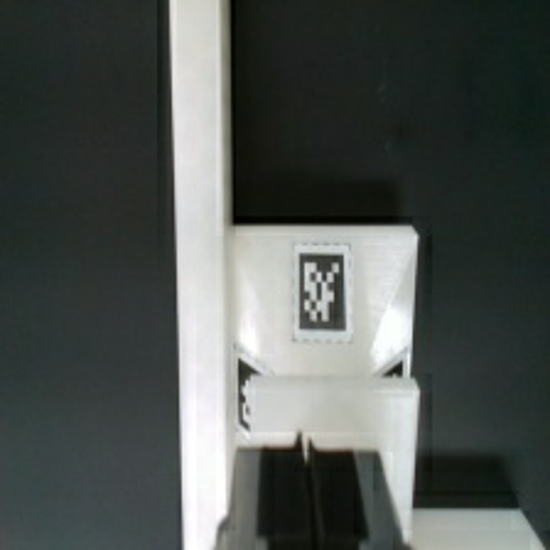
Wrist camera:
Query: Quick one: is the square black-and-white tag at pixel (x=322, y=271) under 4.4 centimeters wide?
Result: Yes.
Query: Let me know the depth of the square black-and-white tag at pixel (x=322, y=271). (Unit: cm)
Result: 17.6 centimeters.
